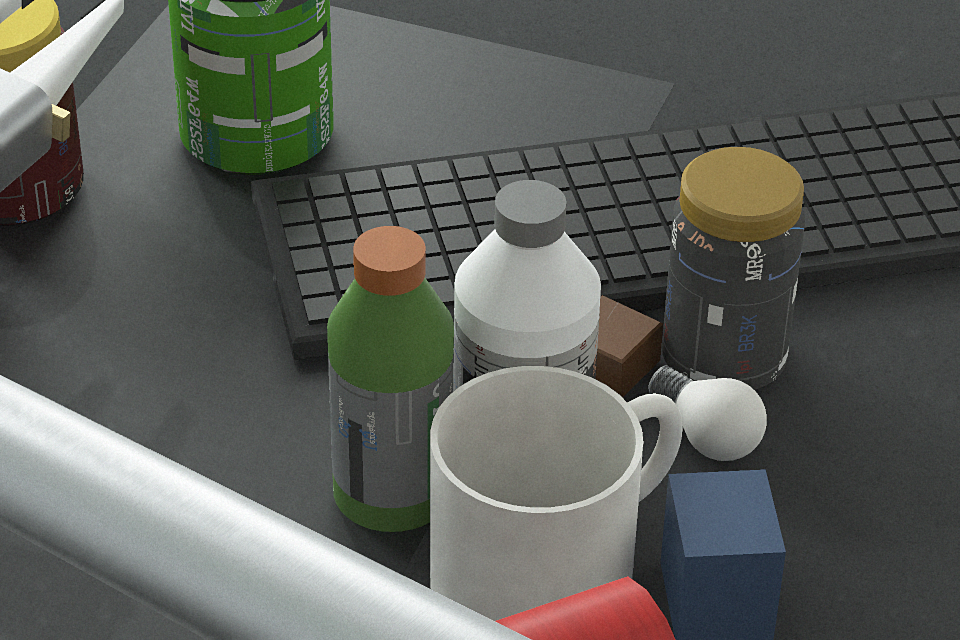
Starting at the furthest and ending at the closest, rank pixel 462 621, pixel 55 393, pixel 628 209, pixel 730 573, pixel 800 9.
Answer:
pixel 800 9 → pixel 628 209 → pixel 55 393 → pixel 730 573 → pixel 462 621

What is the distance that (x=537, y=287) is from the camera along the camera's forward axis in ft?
3.31

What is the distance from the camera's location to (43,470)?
77.8 centimetres

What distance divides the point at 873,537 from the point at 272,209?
0.35m

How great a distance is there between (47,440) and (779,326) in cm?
43.3

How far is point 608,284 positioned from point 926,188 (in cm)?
18.4

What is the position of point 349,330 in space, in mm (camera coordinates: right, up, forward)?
(-55, -4, 1003)

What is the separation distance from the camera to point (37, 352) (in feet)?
3.78

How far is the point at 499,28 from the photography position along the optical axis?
53.86 inches

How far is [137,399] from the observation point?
112.7cm

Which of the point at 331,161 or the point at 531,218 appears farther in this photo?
the point at 331,161

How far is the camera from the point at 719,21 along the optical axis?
1.38 meters

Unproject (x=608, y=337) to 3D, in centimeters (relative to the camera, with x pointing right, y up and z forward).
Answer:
(6.1, -0.8, 112.6)

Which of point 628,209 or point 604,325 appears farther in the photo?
point 628,209

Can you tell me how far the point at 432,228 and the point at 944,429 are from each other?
273 mm

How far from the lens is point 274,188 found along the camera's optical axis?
4.014ft

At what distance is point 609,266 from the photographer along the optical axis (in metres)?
1.18
